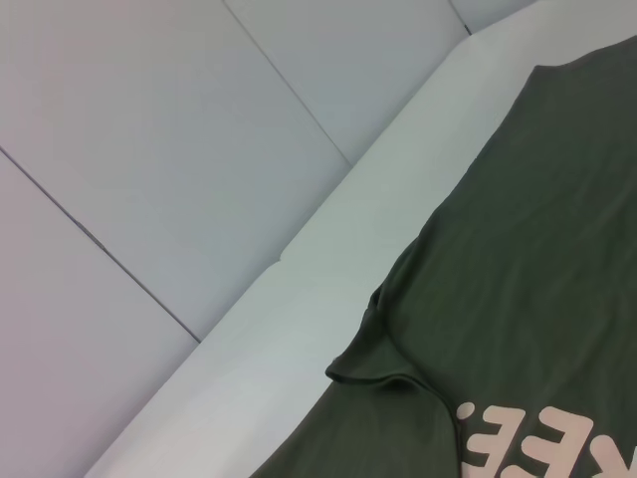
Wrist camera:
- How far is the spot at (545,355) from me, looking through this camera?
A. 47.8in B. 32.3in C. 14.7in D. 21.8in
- C
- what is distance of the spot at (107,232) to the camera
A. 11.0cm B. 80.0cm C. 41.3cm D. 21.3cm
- B
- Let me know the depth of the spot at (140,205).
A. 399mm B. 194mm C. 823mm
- C
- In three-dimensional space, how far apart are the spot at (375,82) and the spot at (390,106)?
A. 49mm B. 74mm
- A
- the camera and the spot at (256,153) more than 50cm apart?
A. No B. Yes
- B
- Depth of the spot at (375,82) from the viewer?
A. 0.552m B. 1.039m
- B
